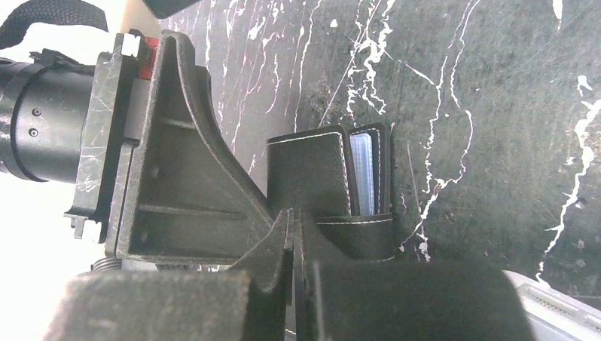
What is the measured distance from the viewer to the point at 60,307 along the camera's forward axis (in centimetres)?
3.1

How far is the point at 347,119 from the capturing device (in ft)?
0.563

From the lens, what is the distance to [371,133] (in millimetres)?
151

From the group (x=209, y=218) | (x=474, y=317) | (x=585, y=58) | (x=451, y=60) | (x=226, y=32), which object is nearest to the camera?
(x=474, y=317)

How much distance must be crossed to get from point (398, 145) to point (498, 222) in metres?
0.051

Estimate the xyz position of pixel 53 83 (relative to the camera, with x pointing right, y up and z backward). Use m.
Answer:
(-0.112, 0.039, -0.146)

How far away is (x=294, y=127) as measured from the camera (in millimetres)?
204

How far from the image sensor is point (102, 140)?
135 mm

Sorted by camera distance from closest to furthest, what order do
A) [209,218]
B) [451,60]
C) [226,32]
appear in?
[451,60], [209,218], [226,32]

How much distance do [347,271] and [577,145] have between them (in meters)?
0.108

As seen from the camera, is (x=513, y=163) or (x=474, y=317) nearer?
(x=474, y=317)

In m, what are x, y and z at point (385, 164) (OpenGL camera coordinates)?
(0.038, 0.003, -0.147)

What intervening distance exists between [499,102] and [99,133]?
157mm

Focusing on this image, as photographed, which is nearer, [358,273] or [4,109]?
[358,273]

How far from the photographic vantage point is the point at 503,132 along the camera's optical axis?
4.58 inches

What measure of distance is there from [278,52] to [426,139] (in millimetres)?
124

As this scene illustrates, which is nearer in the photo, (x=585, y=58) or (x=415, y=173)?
(x=585, y=58)

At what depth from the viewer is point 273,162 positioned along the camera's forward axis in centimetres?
17.4

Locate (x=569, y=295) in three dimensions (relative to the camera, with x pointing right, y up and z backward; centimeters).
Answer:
(8.4, -3.9, -10.1)

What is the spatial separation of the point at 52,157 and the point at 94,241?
0.047 metres

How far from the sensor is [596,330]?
0.084m

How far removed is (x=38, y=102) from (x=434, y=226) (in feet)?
0.586

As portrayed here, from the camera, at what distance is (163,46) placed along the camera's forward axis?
13.6cm
